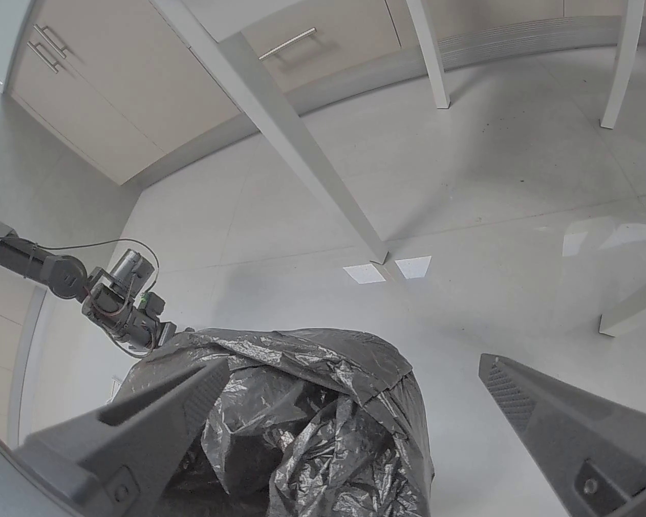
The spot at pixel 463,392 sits 11.0 inches from the camera.
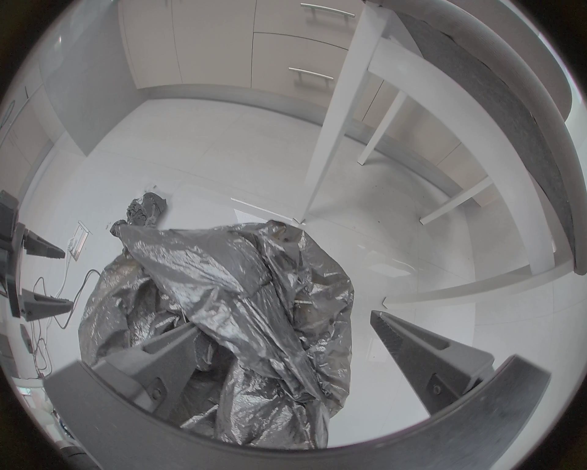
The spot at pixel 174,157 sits 16.9 inches from the camera.
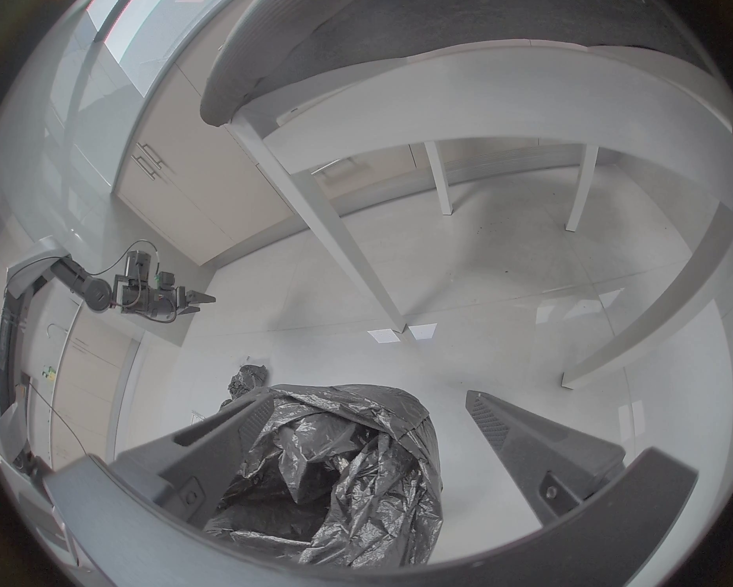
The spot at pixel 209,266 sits 41.5 inches from the camera.
